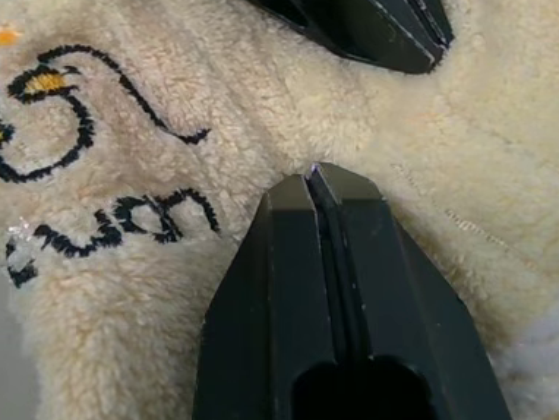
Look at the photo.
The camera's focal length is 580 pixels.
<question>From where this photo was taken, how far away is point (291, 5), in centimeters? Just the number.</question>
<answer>10.5</answer>
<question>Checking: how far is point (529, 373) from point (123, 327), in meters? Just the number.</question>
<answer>0.050</answer>
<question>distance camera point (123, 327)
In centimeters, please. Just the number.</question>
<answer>7.2</answer>
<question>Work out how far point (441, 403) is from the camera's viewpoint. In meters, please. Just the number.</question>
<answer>0.059</answer>
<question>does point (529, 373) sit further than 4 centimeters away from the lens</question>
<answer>yes</answer>
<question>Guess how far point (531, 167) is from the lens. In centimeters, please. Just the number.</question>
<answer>8.9</answer>
